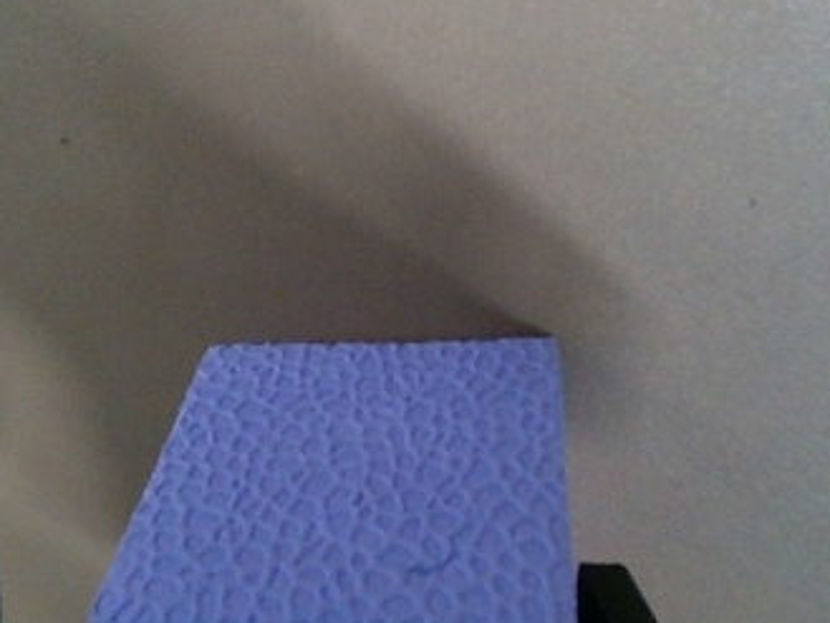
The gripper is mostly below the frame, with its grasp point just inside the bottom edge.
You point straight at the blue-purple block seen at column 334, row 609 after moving one centimetre right and two centimetres up.
